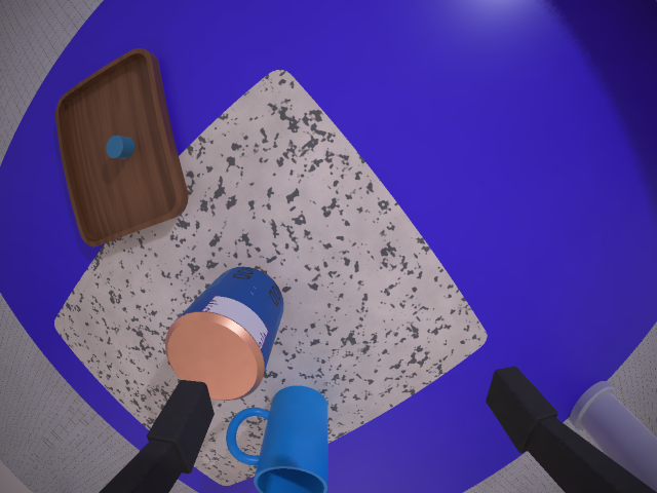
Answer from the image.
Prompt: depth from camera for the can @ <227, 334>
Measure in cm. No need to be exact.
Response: It's roughly 19 centimetres from the lens.

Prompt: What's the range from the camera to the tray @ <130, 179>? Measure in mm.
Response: Somewhere near 271 millimetres.

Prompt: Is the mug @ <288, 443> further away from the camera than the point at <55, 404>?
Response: no

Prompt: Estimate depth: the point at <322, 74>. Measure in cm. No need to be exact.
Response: Roughly 25 centimetres from the viewpoint.

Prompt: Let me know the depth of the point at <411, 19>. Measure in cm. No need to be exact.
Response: The camera is 24 centimetres from the point at <411, 19>.

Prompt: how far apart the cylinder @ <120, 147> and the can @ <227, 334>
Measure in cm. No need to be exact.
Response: Approximately 21 centimetres.

